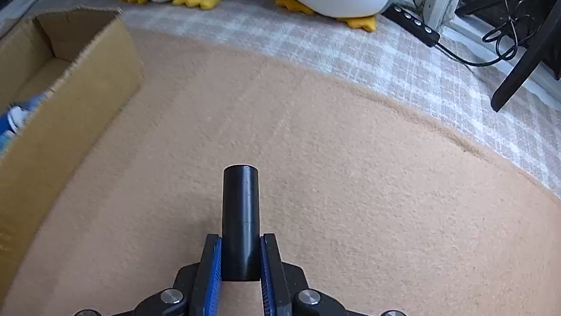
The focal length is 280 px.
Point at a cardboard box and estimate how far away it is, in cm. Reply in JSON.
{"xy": [56, 122], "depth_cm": 14.5}
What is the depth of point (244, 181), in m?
0.127
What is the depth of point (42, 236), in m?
0.161
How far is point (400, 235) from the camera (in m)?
0.142
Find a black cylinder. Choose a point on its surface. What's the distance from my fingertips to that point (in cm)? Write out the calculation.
Where the fingertips would meet: at (242, 248), depth ≈ 12.9 cm
Black cylinder: at (241, 200), depth ≈ 12.3 cm
Ahead = object depth - fingertip depth = 12.3 - 12.9 = -0.6 cm
Right of the fingertips ≈ 0.0 cm
Down from the fingertips ≈ -2.3 cm
Straight-line distance = sqrt(ahead^2 + right^2 + down^2) = sqrt((-0.6)^2 + 0.0^2 + (-2.3)^2) = 2.4 cm
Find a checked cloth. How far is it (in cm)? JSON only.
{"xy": [421, 67], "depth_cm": 20.7}
